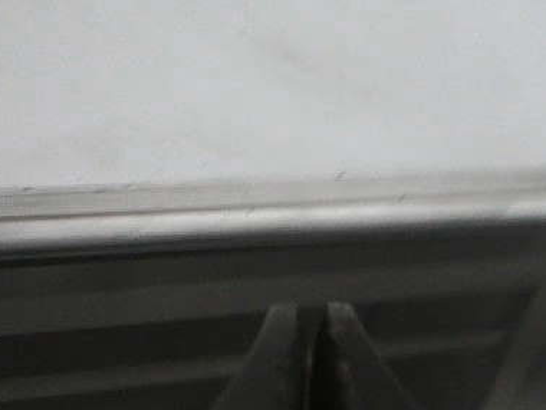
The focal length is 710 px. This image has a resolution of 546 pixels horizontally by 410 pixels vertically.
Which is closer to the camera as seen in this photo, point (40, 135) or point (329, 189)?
point (40, 135)

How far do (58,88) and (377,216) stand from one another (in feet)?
0.403

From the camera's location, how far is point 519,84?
0.955ft

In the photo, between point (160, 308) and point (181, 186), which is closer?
point (181, 186)

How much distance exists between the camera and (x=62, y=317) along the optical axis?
0.892 feet

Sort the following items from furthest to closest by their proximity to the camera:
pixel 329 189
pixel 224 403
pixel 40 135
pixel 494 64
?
pixel 494 64, pixel 329 189, pixel 40 135, pixel 224 403

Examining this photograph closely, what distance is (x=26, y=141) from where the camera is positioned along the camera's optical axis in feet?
0.797

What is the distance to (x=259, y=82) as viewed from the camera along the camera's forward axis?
264mm

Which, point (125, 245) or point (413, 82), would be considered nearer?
point (125, 245)

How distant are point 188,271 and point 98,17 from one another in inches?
3.79

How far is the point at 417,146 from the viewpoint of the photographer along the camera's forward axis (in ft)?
0.914

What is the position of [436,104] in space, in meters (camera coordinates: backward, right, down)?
(-0.281, 0.066, -0.041)

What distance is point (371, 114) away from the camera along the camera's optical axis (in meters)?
0.274

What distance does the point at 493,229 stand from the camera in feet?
0.936

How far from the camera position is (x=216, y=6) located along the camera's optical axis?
10.26 inches

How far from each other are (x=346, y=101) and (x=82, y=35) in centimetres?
10.0

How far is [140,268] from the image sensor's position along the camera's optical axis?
25.9 cm

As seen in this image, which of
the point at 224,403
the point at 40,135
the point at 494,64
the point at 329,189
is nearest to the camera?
the point at 224,403

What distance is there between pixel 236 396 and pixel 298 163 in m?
0.184

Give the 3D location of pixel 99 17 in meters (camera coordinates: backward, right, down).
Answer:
(-0.250, -0.061, -0.066)

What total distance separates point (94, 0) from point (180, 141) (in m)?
0.058

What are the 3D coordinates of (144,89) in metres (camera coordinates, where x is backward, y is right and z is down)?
(-0.253, -0.046, -0.041)

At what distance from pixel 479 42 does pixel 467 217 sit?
0.074 metres
